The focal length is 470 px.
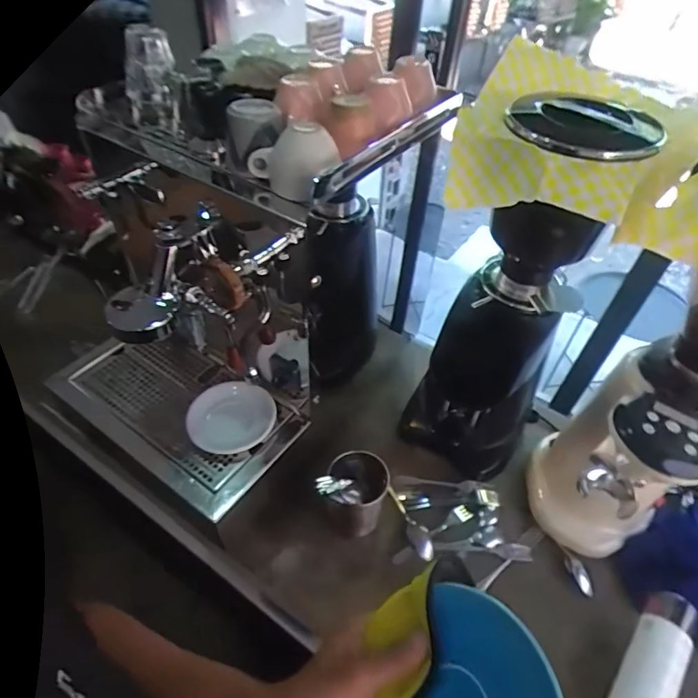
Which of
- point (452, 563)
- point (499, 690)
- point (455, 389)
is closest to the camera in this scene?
point (499, 690)

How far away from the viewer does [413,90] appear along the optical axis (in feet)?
2.213

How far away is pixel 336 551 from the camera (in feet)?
2.464

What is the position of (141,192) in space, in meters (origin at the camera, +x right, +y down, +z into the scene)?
(-0.286, -0.216, 0.642)

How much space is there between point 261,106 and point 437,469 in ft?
2.134

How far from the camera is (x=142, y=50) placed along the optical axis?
605 millimetres

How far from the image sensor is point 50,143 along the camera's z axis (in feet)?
4.573

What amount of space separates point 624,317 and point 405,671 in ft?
5.172

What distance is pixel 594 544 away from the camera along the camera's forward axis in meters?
0.762

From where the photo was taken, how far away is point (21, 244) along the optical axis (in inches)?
53.71

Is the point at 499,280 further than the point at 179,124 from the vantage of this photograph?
Yes

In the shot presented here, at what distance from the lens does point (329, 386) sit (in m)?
1.057

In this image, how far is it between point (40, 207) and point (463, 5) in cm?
132.1

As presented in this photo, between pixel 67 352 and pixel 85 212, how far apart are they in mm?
420

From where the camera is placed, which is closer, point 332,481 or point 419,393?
point 332,481

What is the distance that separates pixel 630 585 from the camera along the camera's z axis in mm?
743

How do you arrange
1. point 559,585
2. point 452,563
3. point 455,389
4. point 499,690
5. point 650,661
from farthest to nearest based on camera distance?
point 455,389, point 559,585, point 650,661, point 452,563, point 499,690

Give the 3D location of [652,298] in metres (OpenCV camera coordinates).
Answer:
(0.981, -0.162, 1.502)

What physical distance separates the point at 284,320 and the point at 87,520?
0.887 meters

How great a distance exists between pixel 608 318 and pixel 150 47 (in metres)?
1.594

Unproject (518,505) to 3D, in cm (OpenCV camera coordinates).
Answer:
(29.9, 27.7, 82.0)

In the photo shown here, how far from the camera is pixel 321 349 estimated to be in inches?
37.45

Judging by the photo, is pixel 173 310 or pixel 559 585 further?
pixel 559 585
